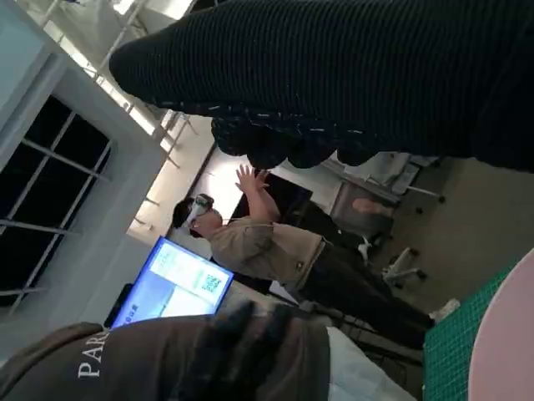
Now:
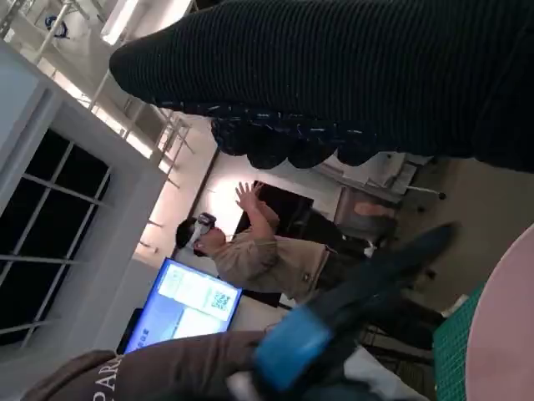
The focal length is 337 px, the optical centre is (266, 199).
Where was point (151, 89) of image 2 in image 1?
on the gripper
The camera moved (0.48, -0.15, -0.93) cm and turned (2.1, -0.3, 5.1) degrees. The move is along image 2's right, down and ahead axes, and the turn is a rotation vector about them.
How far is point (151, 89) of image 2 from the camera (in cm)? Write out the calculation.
Same point in image 1: it moves with the camera, so can't triangulate
Depth by eye ≈ 10.7 cm
